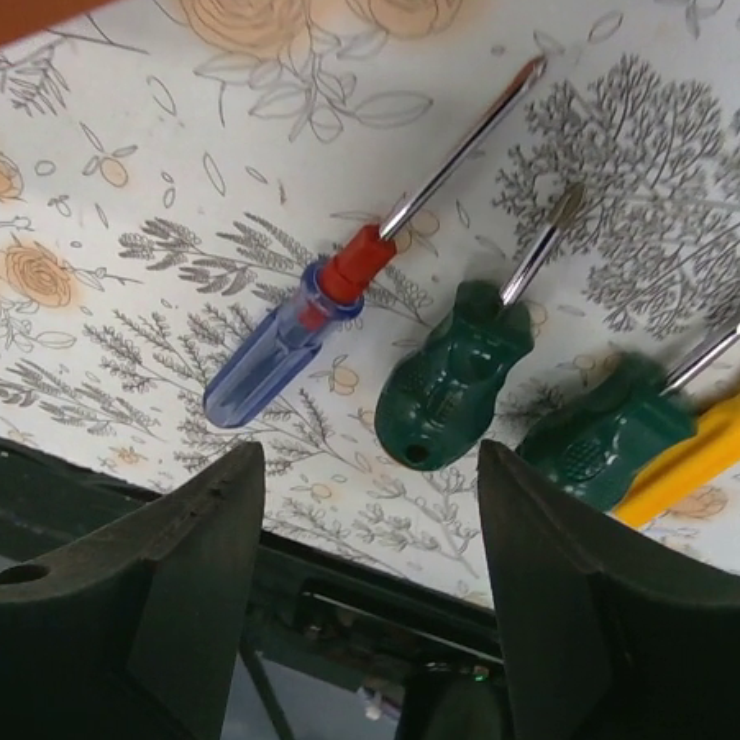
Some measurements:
If the arm adds an item to the left end of the row formed by the blue-and-red screwdriver @ [294, 332] and the yellow screwdriver @ [730, 430], which one does it go next to, the blue-and-red screwdriver @ [294, 332] or the yellow screwdriver @ [730, 430]? the blue-and-red screwdriver
To grab the blue-and-red screwdriver @ [294, 332] from the side while staying clear of the yellow screwdriver @ [730, 430], approach from its right or left side, camera's view? left
